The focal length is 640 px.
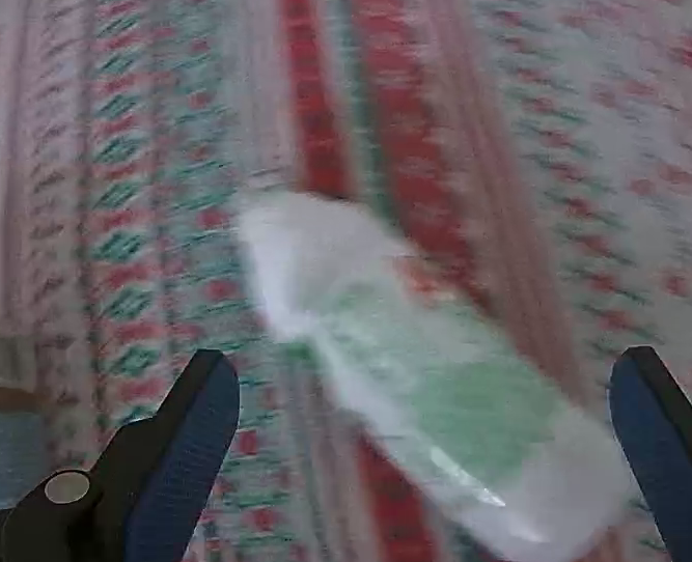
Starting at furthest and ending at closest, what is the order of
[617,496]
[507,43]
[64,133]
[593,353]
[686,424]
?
[64,133], [507,43], [593,353], [617,496], [686,424]

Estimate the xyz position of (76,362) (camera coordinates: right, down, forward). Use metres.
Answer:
(-0.086, 0.028, 0.190)

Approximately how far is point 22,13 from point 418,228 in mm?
196

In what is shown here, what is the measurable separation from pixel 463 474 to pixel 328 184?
0.302 feet

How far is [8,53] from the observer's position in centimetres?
22.8

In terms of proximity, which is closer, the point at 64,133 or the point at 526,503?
the point at 526,503

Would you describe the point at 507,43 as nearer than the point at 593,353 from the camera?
No

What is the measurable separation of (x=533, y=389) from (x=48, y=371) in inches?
5.86

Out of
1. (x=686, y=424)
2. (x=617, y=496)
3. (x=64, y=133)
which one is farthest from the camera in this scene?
(x=64, y=133)

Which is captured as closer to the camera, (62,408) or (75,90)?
(62,408)

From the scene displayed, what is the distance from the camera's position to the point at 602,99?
0.173 m

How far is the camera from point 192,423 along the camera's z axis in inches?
3.85

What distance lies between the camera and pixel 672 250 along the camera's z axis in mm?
160

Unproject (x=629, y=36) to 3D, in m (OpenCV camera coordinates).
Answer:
(0.088, -0.076, 0.176)

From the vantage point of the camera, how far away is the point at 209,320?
183mm

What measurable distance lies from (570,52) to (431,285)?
9.5cm

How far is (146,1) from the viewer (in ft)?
0.713

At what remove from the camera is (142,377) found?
184 millimetres

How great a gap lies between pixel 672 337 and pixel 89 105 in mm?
204

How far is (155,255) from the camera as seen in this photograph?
191 mm

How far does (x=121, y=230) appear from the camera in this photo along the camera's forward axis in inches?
7.73

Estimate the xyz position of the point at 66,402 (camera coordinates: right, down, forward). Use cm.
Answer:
(-8.9, 4.0, 18.7)

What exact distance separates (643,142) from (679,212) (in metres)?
0.023
